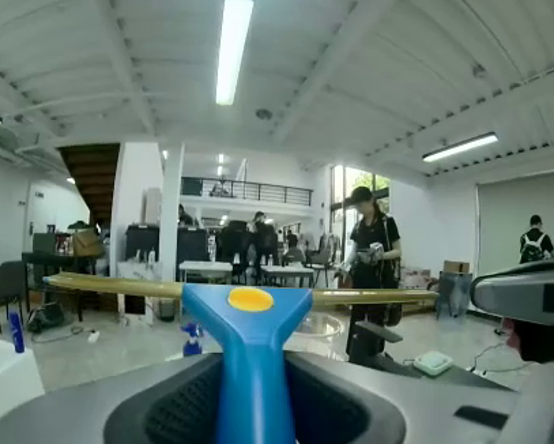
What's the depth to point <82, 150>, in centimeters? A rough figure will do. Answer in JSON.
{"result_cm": 300}

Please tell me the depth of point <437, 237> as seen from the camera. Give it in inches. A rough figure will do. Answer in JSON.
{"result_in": 168}

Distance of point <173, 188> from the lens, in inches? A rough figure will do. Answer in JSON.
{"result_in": 119}

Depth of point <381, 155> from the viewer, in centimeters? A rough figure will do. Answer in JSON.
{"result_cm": 388}

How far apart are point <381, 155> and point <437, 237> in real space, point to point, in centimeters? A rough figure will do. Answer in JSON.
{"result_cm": 234}

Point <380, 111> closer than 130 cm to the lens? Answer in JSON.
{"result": false}

